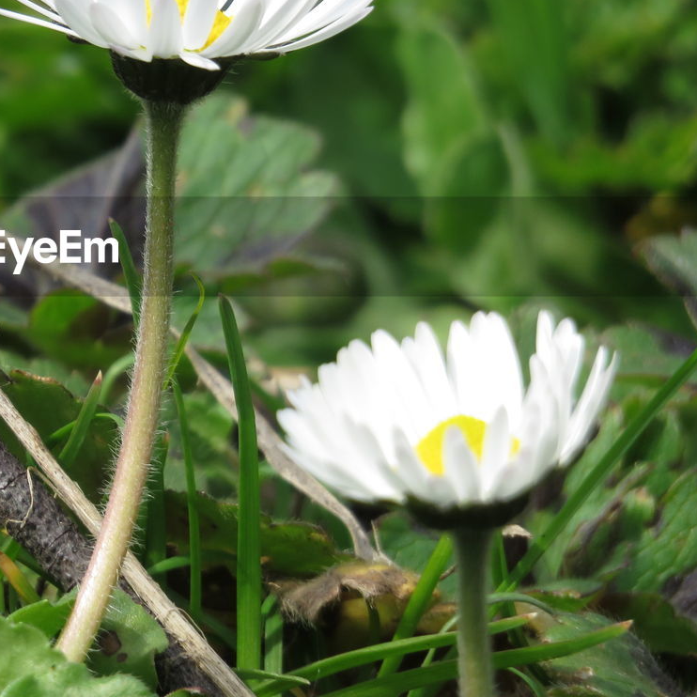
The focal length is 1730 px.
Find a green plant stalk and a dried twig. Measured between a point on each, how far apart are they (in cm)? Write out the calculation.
Green plant stalk: at (143, 383), depth ≈ 9.2 cm
Dried twig: at (196, 359), depth ≈ 11.2 cm
Gap across the image ≈ 0.4 cm
Depth gap = 11.2 - 9.2 = 2.0 cm
Distance = √(gap across the image² + depth gap²) = √(0.4² + 2.0²) = 2.0 cm
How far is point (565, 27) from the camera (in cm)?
16.8
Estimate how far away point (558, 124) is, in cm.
16.7
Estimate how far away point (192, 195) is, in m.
0.131
